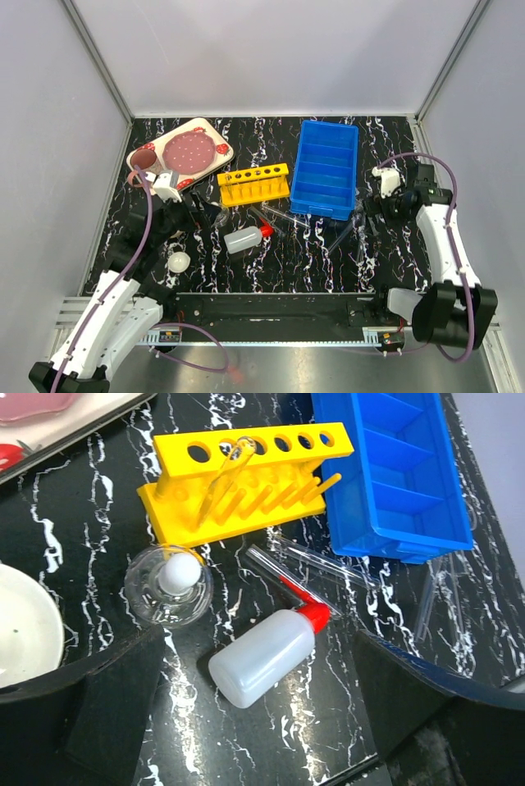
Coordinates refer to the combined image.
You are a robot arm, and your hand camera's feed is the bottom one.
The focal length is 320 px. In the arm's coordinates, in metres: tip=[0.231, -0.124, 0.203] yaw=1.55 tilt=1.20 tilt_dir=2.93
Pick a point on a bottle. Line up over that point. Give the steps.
Bottle: at (263, 656)
Going straight down, the gripper lands at: (174, 660)
Gap right in the picture ≈ 0.072 m
Gap up in the picture ≈ 0.003 m
Picture right, in the arm's axes = (cos(yaw), sin(yaw)) = (cos(1.55), sin(1.55)) = (0.021, 1.000)
Picture up, in the arm's axes = (-sin(yaw), cos(yaw)) = (-1.000, 0.021)
Move = gap right × picture right + gap up × picture up = 0.072 × (0.021, 1.000) + 0.003 × (-1.000, 0.021) = (-0.001, 0.072) m
Target = tip + move = (0.231, -0.124) + (-0.001, 0.072) = (0.230, -0.052) m
Length of the move = √((-0.001)² + 0.072²) = 0.072 m
Lined up before moving (within 0.02 m)? 0.072 ≥ 0.02, so no
